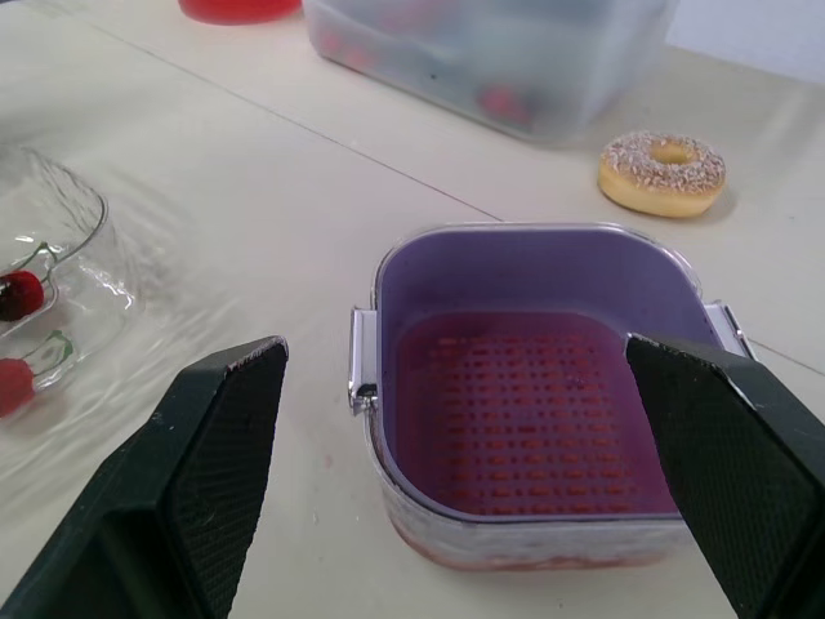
how long is the small donut actually, not in the image
Use mm. Digits only. 88
Using depth, how far is the small donut at pixel (x=663, y=174) from the red cherry at pixel (x=21, y=289) in mm? Digits only. 423
what is distance of the red cherry at pixel (x=21, y=289) to the camera
Use mm. Digits only. 302
Estimate the camera's range to the small donut. Use mm. Digits only. 357
